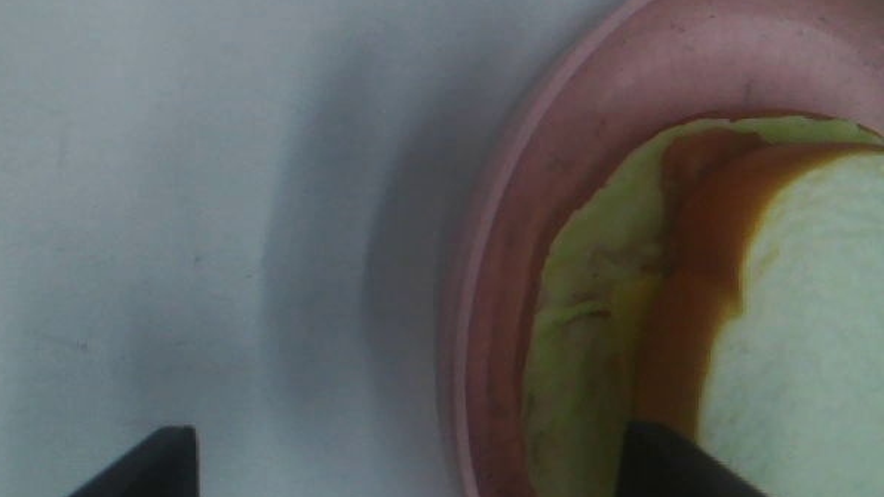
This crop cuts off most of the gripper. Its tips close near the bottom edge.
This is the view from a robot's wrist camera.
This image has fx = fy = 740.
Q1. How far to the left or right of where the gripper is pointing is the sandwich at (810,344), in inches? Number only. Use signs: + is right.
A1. +3.7

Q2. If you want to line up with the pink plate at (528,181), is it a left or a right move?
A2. right

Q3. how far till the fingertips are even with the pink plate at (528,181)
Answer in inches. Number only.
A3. 3.1

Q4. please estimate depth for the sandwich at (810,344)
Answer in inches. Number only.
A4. 6.8

